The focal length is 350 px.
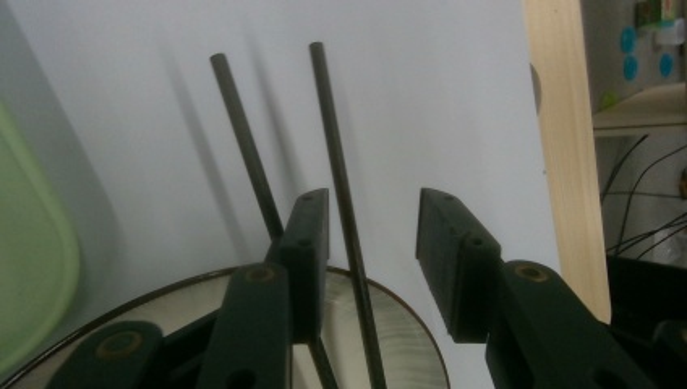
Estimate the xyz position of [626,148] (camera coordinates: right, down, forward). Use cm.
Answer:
(125.0, -20.3, 154.0)

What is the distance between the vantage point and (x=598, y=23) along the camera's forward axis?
4.436 ft

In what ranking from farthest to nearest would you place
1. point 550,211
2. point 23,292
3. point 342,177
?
point 550,211 → point 342,177 → point 23,292

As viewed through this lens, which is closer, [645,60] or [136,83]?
[136,83]

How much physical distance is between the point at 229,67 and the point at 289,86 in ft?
0.078

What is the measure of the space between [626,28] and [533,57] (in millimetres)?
1708

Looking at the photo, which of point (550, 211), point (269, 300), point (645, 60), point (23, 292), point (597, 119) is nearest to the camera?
point (269, 300)

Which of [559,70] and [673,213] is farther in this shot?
[673,213]

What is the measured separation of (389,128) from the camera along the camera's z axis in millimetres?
165

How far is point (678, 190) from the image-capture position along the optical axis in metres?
1.810

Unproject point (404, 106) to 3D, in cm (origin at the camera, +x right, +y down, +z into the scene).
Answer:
(2.9, -4.2, 16.8)

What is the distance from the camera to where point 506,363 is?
67 millimetres

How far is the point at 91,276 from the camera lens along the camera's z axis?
11.4cm

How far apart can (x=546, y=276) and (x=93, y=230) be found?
12.9 centimetres

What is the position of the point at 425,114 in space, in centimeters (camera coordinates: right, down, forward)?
(4.1, -4.0, 17.4)

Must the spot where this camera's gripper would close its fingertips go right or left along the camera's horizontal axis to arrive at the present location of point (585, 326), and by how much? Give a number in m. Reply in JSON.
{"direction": "right", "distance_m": 0.030}

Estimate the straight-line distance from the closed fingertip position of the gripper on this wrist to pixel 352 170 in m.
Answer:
0.049

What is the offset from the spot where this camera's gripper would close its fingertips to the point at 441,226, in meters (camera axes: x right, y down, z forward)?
(0.016, 0.001, -0.025)

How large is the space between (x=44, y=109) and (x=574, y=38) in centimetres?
31.3

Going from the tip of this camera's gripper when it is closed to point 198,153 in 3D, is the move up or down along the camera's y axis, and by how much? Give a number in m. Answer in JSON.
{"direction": "up", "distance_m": 0.021}

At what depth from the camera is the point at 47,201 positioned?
0.103m

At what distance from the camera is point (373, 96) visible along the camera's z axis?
0.159m

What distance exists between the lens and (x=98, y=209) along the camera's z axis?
11.3 centimetres

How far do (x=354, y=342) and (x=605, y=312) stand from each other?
0.942 feet

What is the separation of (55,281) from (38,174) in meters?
0.033

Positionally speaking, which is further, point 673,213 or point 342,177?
point 673,213

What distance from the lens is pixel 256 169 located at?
0.137 m
